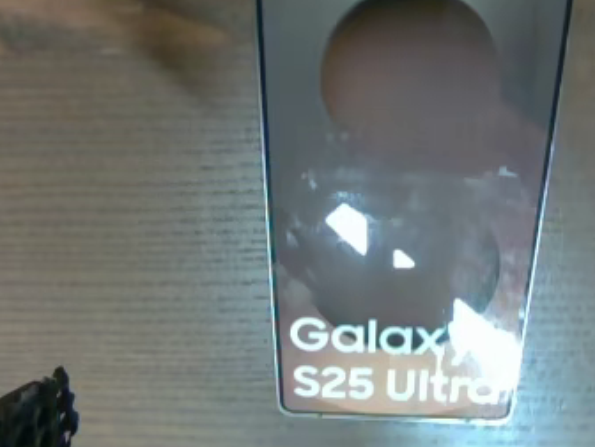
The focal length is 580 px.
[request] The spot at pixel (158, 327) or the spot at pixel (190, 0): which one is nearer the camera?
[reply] the spot at pixel (190, 0)
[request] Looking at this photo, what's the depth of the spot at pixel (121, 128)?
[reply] approximately 6.5 inches
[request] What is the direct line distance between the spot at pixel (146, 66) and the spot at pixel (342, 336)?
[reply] approximately 3.7 inches
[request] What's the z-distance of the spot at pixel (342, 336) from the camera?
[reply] approximately 7.0 inches
